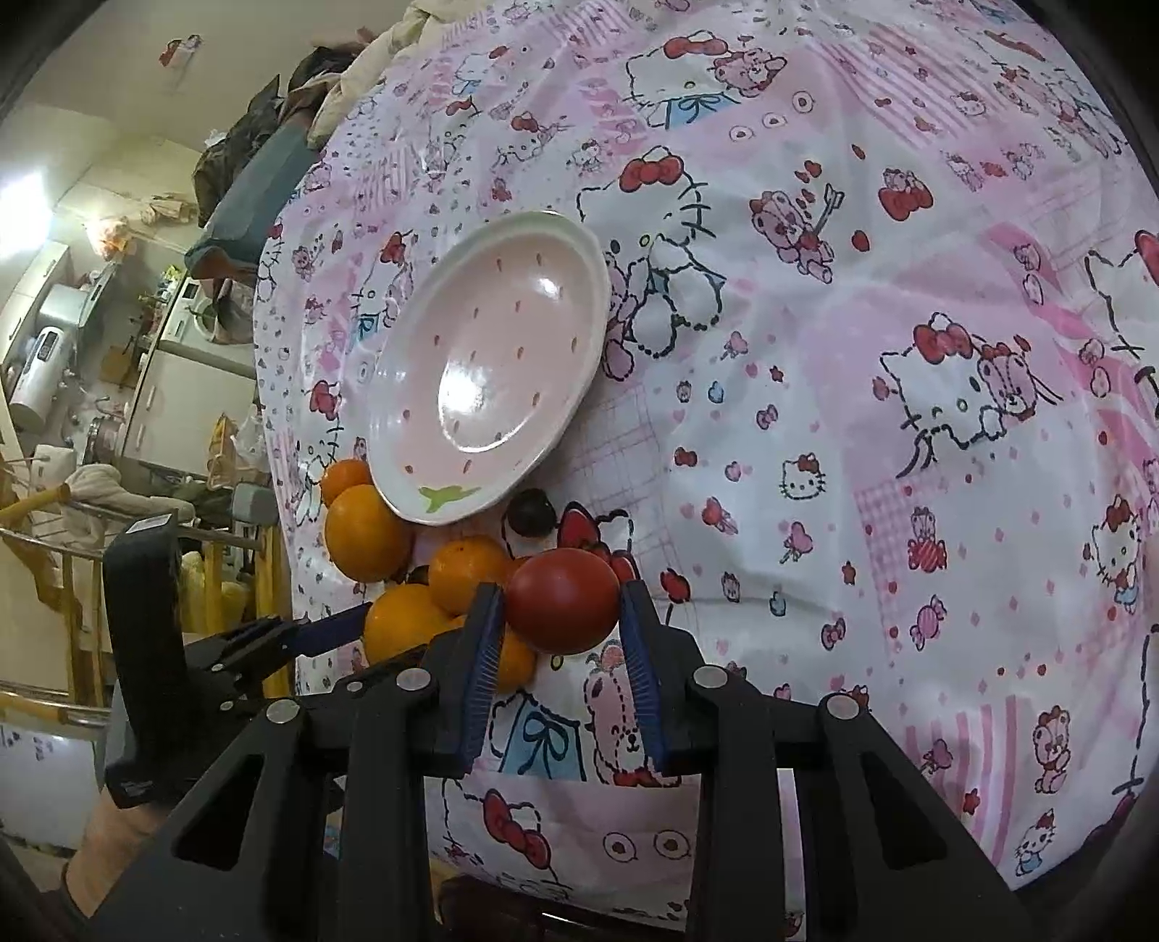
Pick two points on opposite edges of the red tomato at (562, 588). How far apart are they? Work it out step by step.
True span: about 3.0 cm
Edge pixels: (560, 548), (566, 654)
Apparent span = sqrt((566 - 560)^2 + (654 - 548)^2) = 106 px
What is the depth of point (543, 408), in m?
0.23
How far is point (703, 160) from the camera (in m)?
0.18
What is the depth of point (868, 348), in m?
0.14
